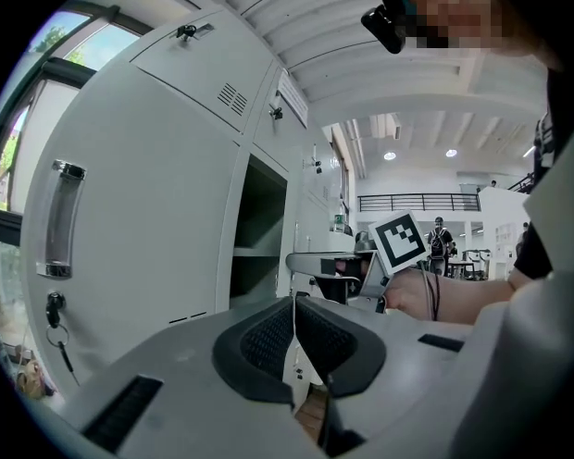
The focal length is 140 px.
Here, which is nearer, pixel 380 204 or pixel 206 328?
pixel 206 328

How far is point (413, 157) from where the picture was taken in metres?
3.981

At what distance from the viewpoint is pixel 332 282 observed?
21.0 cm

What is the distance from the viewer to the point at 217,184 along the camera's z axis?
8.67 inches

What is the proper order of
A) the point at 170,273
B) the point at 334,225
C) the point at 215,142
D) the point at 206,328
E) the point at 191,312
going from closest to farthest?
the point at 206,328, the point at 170,273, the point at 191,312, the point at 215,142, the point at 334,225

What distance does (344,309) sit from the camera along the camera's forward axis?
0.255 ft

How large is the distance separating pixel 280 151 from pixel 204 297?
0.401m

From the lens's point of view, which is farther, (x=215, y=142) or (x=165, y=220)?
(x=215, y=142)

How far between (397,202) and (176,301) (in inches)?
280.48

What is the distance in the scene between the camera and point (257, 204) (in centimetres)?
60.2

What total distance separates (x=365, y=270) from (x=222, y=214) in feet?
0.787

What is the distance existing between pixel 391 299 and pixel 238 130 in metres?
0.404

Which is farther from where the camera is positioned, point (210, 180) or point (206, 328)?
point (210, 180)

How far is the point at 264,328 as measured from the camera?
0.233 ft

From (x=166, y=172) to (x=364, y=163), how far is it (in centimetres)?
703.6

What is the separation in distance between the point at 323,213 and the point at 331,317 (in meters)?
0.640

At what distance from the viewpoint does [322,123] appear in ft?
4.765

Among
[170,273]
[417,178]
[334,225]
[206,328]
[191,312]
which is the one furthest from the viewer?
[417,178]

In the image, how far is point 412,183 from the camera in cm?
475.6

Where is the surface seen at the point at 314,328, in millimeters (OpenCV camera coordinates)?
(17, 64, 79)

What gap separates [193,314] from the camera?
17.8cm

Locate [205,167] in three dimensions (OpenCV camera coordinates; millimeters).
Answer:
(-132, -99, 198)

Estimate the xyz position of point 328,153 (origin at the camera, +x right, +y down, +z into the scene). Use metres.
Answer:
(0.248, -0.465, 0.768)
